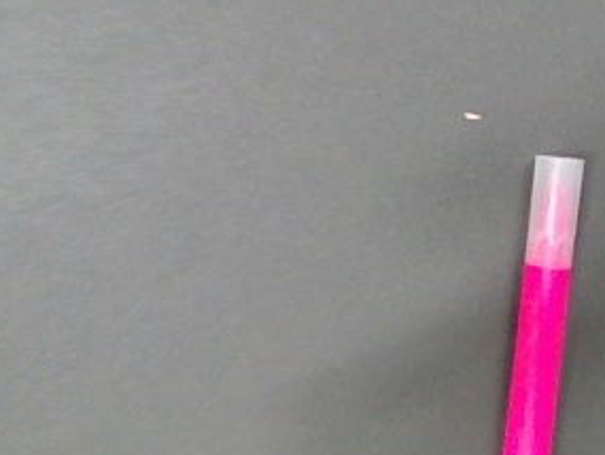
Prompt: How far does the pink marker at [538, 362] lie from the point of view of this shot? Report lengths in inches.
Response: Roughly 10.4 in

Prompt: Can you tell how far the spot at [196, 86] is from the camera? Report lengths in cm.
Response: Roughly 27.2 cm

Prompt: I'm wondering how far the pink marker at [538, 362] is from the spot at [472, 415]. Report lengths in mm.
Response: Roughly 32 mm

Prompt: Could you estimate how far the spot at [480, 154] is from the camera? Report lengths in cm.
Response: Roughly 26.7 cm

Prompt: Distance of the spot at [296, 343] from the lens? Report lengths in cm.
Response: Roughly 28.0 cm

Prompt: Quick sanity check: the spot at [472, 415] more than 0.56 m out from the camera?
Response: No

